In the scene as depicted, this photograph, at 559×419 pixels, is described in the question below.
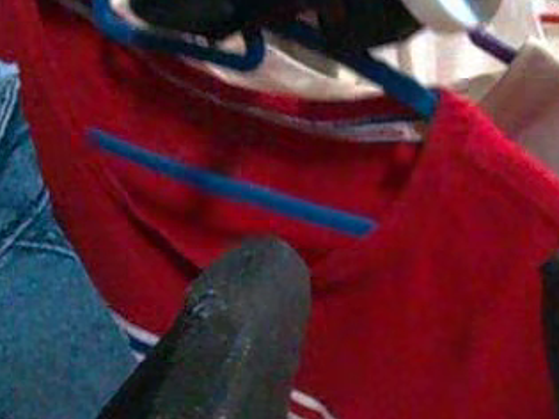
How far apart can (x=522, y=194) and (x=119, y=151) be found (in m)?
0.139

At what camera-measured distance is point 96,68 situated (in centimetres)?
27.6

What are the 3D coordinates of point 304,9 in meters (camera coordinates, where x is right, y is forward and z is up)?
(0.008, 0.207, 0.057)

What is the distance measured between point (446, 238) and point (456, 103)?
4.6 centimetres

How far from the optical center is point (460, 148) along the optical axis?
0.229m

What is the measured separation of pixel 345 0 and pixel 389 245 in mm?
90

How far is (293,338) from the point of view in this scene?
89mm

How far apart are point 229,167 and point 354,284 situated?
0.207 ft

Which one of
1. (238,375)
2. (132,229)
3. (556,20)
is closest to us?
(238,375)

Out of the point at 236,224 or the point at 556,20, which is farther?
the point at 556,20

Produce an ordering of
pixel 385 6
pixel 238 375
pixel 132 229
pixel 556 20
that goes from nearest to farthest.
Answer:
pixel 238 375, pixel 385 6, pixel 132 229, pixel 556 20

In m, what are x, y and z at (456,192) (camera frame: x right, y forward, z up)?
(0.059, 0.235, 0.006)

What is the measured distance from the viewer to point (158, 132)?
0.894 feet

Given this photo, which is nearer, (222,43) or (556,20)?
(222,43)

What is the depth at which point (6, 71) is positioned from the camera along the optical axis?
204mm

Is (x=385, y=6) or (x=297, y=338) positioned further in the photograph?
(x=385, y=6)

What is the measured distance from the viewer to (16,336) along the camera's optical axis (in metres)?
0.203

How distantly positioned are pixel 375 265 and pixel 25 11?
0.487ft

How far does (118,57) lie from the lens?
0.906 feet

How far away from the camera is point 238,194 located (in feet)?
0.844

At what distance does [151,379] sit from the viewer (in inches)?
2.81

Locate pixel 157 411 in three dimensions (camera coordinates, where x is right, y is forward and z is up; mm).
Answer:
(-11, 67, -18)

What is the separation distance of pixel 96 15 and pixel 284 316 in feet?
0.680
